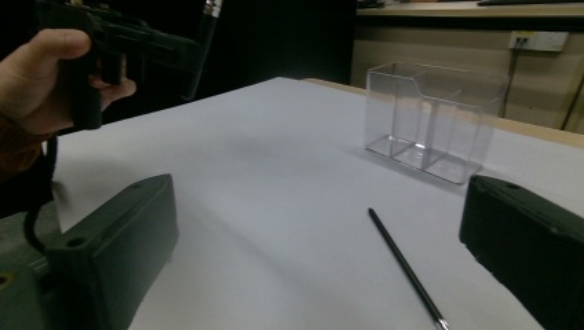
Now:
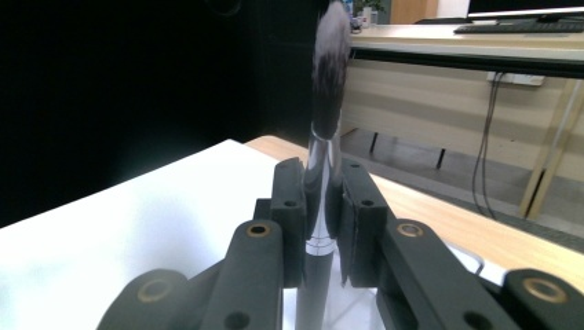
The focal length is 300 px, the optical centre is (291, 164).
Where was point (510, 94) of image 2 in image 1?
[530, 62]
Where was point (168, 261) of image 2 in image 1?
[257, 136]
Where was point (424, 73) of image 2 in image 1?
[447, 45]
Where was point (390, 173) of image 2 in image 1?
hidden
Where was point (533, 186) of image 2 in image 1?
hidden
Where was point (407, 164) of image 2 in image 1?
hidden
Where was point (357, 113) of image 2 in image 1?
hidden
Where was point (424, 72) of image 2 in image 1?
[447, 43]
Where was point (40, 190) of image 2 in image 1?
hidden
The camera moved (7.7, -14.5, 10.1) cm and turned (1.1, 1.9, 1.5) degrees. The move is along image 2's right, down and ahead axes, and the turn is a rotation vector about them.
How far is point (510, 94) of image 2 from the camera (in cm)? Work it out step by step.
In image 1: (530, 62)
Lens distortion: small
With the camera's turn undone = (530, 62) rotated by (-1.1, -1.9, -1.5) degrees = (510, 65)
Disparity in y = 65 - 94 = -29 px
Pixels from centre = 65 - 164 = -99 px
Depth = (focal length · move down - pixels from centre · move ahead) / disparity = (300 · (-14.5) - (-99) · 10.1) / (-29) = (-4350 - (-999.9)) / (-29) = -3350.1 / (-29) = 115.5 cm
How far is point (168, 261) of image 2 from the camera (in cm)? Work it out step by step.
In image 1: (257, 136)
Lens distortion: small
With the camera's turn undone = (257, 136) rotated by (-1.1, -1.9, -1.5) degrees = (246, 143)
Disparity in y = 143 - 261 = -118 px
Pixels from centre = 143 - 164 = -21 px
Depth = (focal length · move down - pixels from centre · move ahead) / disparity = (300 · (-14.5) - (-21) · 10.1) / (-118) = (-4350 - (-212.1)) / (-118) = -4137.9 / (-118) = 35.1 cm
